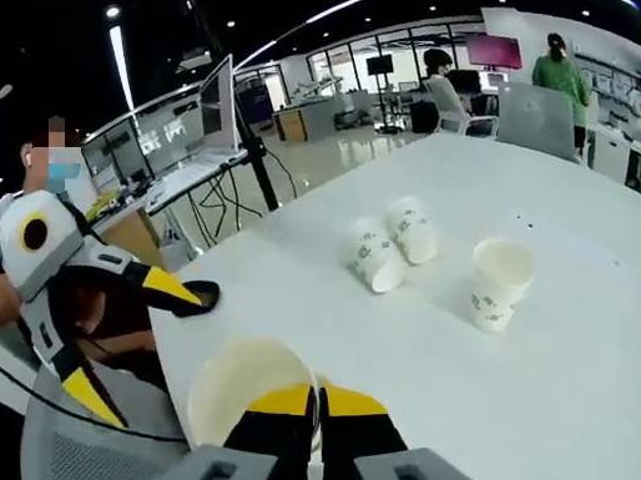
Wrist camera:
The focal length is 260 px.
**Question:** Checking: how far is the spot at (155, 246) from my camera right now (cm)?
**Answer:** 158.9 centimeters.

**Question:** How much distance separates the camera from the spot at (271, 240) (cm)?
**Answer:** 51.8 centimeters.

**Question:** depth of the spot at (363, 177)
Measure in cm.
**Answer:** 68.7 centimeters.

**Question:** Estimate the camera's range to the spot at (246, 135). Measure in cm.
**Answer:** 69.7 centimeters.

